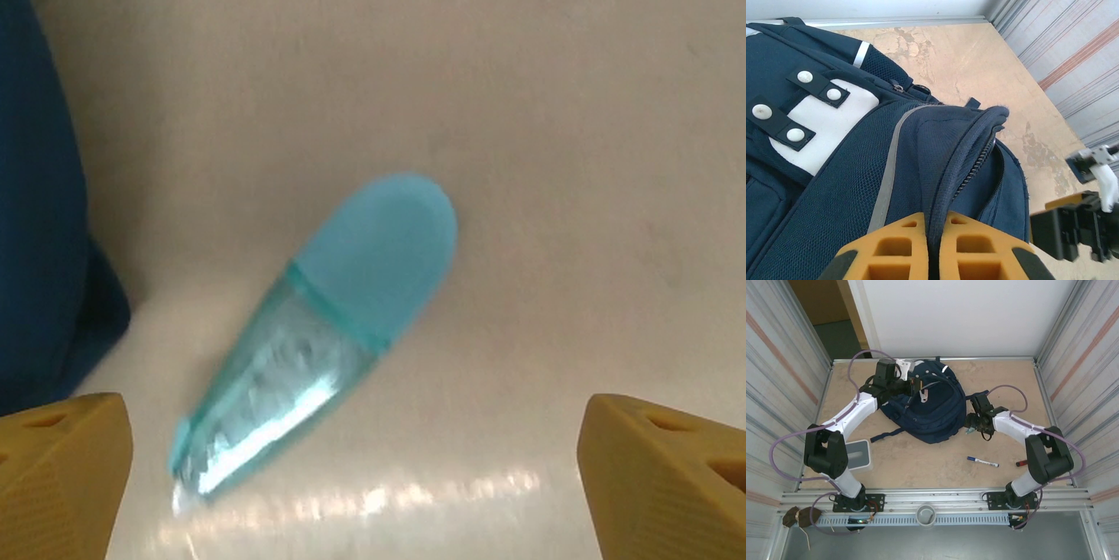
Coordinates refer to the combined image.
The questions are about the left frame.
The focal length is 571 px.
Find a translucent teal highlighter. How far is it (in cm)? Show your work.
Pixel: (324, 322)
Edges: (175, 487), (442, 191)
Size in the image = √((442 − 175)² + (487 − 191)²) = 399 px
True size ≈ 8.9 cm
Distance = focal length × true size / size in the image = 571 × 8.9 / 399 = 12.7 cm
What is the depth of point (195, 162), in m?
0.14
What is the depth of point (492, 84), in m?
0.12
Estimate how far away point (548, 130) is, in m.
0.12
